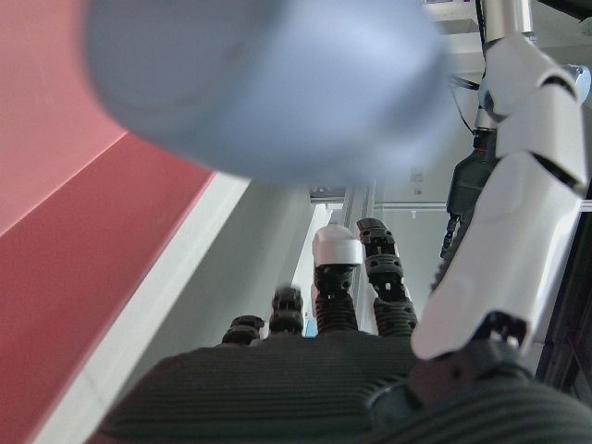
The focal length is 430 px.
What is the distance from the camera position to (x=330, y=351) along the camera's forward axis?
87 mm

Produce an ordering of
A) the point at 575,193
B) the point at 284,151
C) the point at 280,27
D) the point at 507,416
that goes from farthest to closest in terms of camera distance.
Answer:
the point at 284,151 > the point at 280,27 > the point at 575,193 > the point at 507,416

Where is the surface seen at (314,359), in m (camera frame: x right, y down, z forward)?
(0.003, 0.026, 0.083)

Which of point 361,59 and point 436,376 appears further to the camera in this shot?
point 361,59

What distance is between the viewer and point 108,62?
136mm

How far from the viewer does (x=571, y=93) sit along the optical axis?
9.5 cm

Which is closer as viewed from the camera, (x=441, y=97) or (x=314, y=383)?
(x=314, y=383)

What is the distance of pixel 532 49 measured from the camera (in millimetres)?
106

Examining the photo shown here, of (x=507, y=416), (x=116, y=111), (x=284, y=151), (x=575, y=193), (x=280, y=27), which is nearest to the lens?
(x=507, y=416)

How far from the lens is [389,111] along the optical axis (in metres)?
0.125

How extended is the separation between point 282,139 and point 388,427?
85mm

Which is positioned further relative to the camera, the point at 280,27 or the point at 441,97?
the point at 441,97

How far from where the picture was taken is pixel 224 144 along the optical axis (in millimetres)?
132

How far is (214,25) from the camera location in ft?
0.367

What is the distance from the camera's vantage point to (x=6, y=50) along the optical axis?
0.691 ft

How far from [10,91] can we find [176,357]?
8.02 inches

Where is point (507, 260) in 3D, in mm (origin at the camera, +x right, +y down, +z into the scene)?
(37, 6, 76)

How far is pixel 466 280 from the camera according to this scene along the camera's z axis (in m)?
0.078

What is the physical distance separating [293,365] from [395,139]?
0.263 feet

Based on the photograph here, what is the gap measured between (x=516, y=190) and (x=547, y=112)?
20 millimetres

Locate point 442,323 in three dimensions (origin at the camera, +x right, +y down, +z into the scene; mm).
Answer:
(27, 18, 78)
